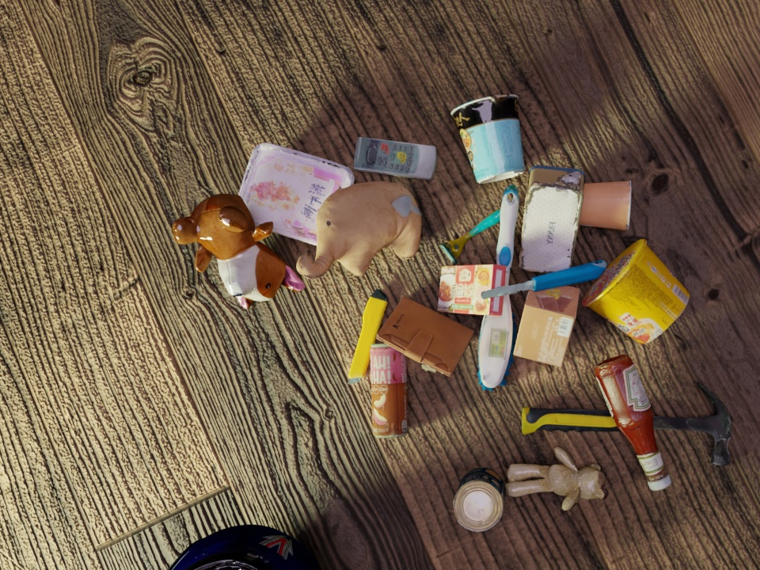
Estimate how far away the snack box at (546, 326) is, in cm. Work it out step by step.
Edges: (567, 285), (547, 364)
Actual span ~ 12.4 cm
Apparent span = sqrt((567 - 547)**2 + (364 - 285)**2) = 81 px
Focal length ~ 730 px
Depth = focal length * actual span / apparent span = 730 * 12.4 / 81 = 111.8 cm
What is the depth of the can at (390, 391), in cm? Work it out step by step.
Edges: (387, 345), (388, 438)
Actual span ~ 14.7 cm
Apparent span = sqrt((388 - 387)**2 + (438 - 345)**2) = 93 px
Depth = focal length * actual span / apparent span = 730 * 14.7 / 93 = 115.4 cm
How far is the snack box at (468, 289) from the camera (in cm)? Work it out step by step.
Edges: (439, 283), (507, 283)
Actual span ~ 10.4 cm
Apparent span = 507 - 439 = 68 px
Depth = focal length * actual span / apparent span = 730 * 10.4 / 68 = 111.6 cm
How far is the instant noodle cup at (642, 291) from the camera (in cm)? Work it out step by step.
Edges: (582, 305), (646, 240)
Actual span ~ 13.8 cm
Apparent span = sqrt((646 - 582)**2 + (305 - 240)**2) = 91 px
Depth = focal length * actual span / apparent span = 730 * 13.8 / 91 = 110.7 cm
